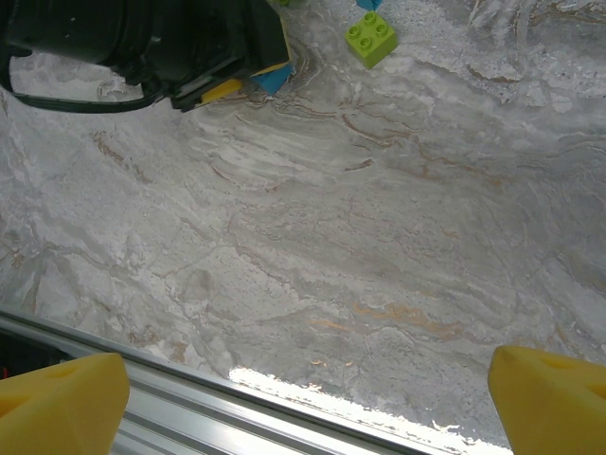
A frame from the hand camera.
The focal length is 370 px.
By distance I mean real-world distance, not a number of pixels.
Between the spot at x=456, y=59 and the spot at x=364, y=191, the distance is 128 millimeters.
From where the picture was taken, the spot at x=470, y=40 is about 291 millimeters away.
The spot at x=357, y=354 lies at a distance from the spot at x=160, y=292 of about 198 millimeters.
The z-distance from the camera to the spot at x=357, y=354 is 279 millimeters.
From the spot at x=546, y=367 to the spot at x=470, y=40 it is 290 millimeters.
